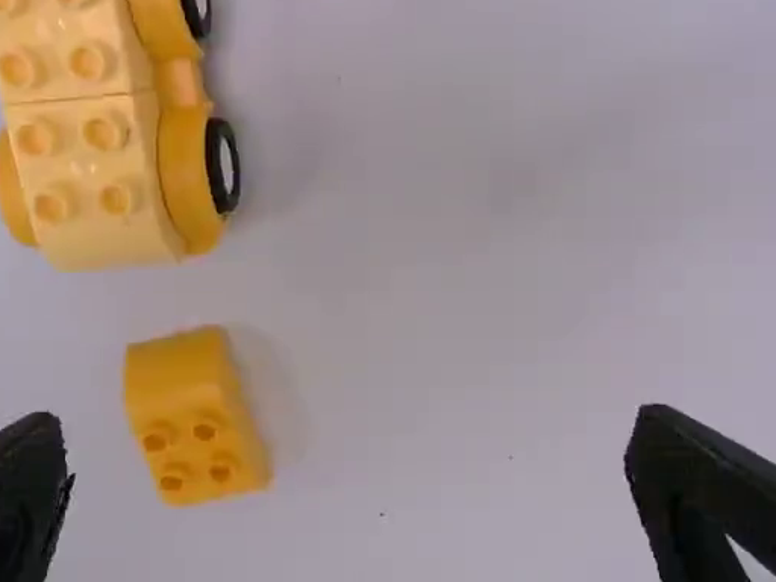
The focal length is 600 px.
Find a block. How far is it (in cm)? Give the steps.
Pixel: (190, 422)
Edges: (170, 337), (214, 499)
Apparent span = √((214 - 170)² + (499 - 337)²) = 168 px
Physical span ≈ 5.5 cm
Depth = focal length × physical span / apparent span = 600 × 5.5 / 168 = 19.6 cm
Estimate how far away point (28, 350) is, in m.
0.20
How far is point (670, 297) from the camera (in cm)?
19.6
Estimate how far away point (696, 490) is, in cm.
7.7
